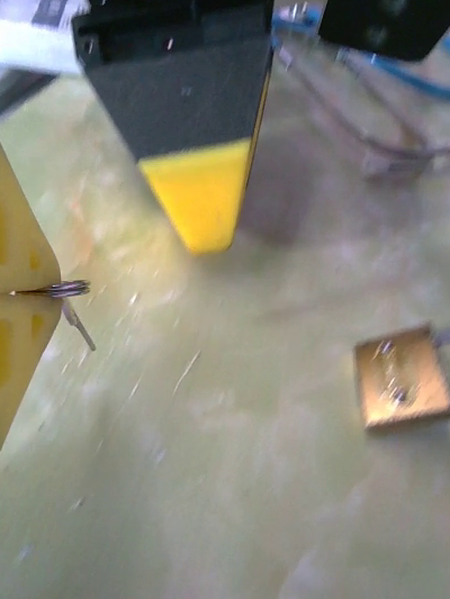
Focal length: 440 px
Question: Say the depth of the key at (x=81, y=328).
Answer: 0.142 m.

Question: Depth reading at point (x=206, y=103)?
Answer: 0.130 m.

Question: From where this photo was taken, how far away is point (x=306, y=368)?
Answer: 0.152 m.

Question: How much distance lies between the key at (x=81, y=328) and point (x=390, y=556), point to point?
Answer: 0.111 m.

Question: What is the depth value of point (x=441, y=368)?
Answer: 0.131 m.

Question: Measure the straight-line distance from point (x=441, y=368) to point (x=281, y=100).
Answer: 0.196 m.

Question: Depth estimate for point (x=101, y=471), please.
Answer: 0.118 m.

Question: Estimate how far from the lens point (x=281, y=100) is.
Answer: 0.264 m.

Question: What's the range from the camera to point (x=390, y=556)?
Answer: 0.122 m.

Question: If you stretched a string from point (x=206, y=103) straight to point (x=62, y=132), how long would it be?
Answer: 0.103 m.

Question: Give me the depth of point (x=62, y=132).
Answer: 0.201 m.

